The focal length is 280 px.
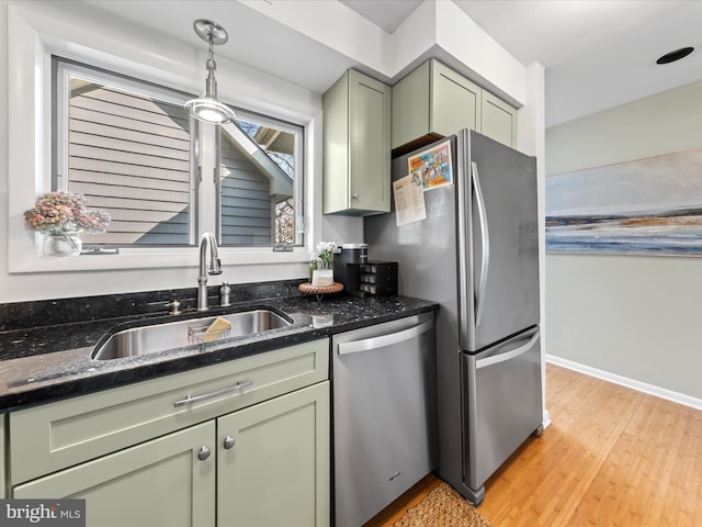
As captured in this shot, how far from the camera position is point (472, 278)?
4.41ft

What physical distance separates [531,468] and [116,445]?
1970 mm

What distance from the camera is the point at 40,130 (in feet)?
3.83

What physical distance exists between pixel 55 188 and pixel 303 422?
1.48 meters

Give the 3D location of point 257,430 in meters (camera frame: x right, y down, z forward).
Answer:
(-0.32, 0.57, 0.95)

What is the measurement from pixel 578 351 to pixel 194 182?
11.9 feet

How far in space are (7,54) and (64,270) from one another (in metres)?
0.85

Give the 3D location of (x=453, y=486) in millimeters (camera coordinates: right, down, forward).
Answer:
(529, 1150, 1439)

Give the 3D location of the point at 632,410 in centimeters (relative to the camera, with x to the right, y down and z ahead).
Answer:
(215, 112, 213)

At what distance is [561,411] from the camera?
2135mm

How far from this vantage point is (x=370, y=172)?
1710 millimetres

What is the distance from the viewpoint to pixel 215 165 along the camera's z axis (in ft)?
5.25

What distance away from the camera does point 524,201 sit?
1.68 m

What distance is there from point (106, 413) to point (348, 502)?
96cm

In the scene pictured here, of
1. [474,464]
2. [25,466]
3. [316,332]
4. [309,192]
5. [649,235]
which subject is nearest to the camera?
[25,466]

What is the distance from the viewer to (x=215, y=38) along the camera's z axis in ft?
4.51

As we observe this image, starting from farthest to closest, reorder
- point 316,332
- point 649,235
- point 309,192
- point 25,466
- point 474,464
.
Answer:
1. point 649,235
2. point 309,192
3. point 474,464
4. point 316,332
5. point 25,466

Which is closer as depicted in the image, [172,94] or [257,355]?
[257,355]

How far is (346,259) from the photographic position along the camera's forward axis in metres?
1.76

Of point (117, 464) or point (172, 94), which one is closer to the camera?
point (117, 464)

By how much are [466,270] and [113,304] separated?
164 centimetres

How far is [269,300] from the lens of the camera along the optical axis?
1.67m

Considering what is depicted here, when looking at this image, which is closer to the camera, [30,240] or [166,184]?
[30,240]
